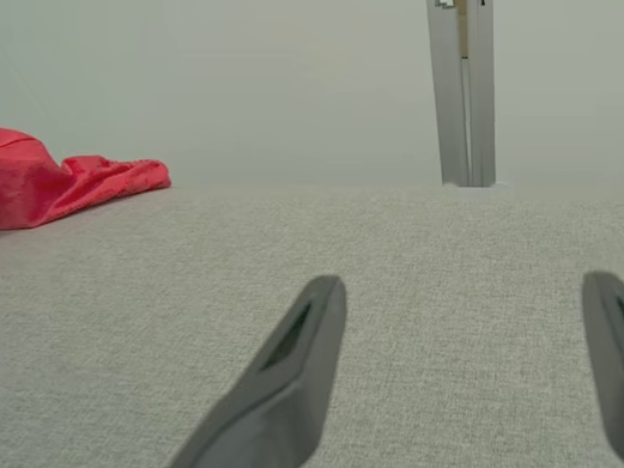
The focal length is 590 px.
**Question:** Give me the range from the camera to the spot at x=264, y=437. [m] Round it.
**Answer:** roughly 0.08 m

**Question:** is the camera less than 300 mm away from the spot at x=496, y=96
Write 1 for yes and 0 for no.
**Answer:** 0

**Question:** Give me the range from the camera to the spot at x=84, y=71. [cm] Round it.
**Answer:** roughly 93 cm

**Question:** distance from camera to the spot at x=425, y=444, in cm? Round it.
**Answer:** roughly 24 cm

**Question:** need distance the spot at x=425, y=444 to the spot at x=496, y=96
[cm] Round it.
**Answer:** roughly 57 cm

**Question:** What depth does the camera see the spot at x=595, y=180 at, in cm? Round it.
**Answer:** roughly 71 cm

